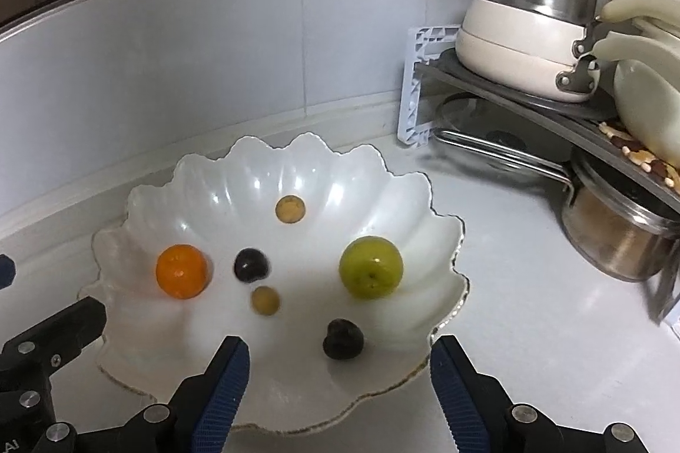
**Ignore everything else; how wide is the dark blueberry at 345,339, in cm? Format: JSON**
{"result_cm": 2.6}

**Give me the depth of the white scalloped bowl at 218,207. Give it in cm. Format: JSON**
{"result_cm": 33.2}

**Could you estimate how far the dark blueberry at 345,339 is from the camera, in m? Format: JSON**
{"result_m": 0.232}

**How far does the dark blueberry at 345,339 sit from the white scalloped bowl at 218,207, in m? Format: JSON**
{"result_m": 0.184}

